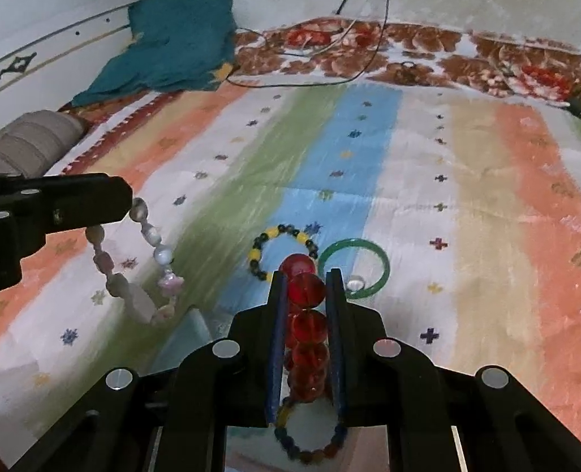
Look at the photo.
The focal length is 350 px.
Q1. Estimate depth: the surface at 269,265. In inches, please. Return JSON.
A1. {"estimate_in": 14}

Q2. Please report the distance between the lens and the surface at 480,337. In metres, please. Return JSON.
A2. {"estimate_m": 0.26}

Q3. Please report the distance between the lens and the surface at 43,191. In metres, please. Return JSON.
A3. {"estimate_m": 0.10}

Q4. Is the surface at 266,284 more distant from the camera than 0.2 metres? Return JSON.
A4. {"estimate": true}

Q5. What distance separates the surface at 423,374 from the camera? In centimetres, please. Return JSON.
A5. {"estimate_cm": 7}

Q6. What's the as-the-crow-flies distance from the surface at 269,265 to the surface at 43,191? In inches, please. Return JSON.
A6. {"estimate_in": 11}

